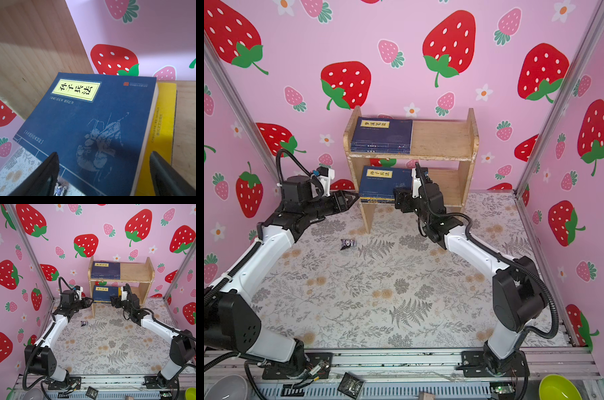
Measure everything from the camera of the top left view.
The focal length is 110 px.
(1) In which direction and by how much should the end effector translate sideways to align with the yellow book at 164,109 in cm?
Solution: 7.8 right
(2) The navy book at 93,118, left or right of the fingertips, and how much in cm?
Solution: 1.2 left
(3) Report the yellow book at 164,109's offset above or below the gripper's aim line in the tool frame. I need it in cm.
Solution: 0.7 up
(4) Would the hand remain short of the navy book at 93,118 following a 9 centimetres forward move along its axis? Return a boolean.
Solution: false
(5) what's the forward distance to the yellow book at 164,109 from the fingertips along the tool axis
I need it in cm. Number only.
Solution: 5.7
